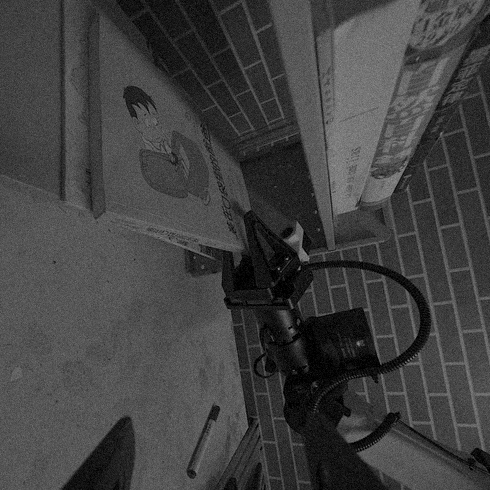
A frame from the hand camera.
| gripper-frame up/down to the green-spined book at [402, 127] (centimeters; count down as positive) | -8.4 |
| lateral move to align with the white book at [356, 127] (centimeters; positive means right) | +7.6 |
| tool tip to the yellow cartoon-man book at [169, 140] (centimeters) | 21.4 |
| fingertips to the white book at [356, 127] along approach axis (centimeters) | 10.2 |
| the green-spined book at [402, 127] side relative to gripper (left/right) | right |
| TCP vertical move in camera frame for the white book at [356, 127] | up |
